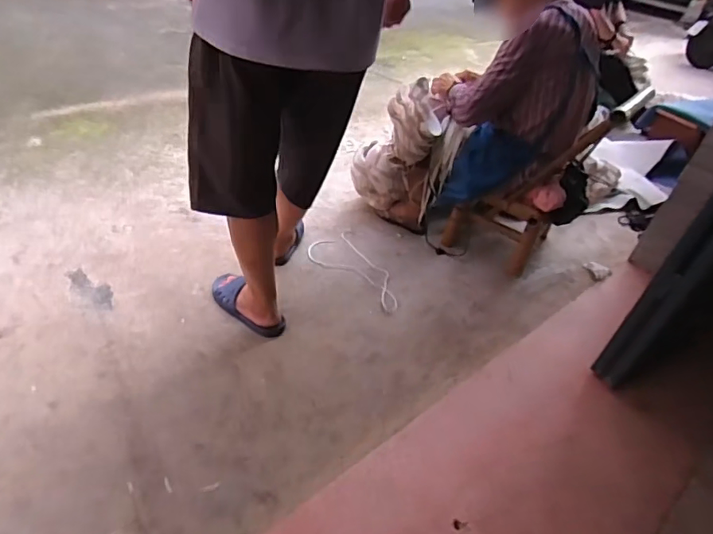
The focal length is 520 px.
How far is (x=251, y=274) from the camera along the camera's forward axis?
1324 mm

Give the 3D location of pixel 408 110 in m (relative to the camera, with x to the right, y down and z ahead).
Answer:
(0.164, -0.492, 1.625)

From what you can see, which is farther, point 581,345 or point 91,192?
point 91,192

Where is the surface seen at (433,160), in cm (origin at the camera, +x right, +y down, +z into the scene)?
(26.8, -37.1, 180.6)

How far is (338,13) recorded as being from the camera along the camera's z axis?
94.0cm

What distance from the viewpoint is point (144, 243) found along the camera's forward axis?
5.504ft

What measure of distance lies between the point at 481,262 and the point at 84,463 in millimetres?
1365

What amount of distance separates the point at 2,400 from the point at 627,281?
1.883 metres

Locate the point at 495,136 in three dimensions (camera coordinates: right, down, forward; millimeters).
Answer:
(442, -417, 1647)

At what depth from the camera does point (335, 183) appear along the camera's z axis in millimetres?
2169

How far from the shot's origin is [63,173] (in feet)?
6.512

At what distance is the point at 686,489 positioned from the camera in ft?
4.009

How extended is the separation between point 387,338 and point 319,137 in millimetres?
588

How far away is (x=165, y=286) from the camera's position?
151.6 cm

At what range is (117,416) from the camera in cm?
113.7

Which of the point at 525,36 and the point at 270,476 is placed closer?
the point at 270,476

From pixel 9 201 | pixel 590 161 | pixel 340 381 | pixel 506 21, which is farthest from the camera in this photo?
pixel 590 161

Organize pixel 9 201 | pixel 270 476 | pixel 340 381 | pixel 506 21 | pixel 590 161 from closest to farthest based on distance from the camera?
pixel 270 476
pixel 340 381
pixel 506 21
pixel 9 201
pixel 590 161

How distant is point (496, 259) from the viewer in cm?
183.6

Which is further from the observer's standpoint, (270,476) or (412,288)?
(412,288)

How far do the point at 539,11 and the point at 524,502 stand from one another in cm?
132.6

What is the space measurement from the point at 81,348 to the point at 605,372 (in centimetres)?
135.8

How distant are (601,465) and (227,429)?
87.2 centimetres
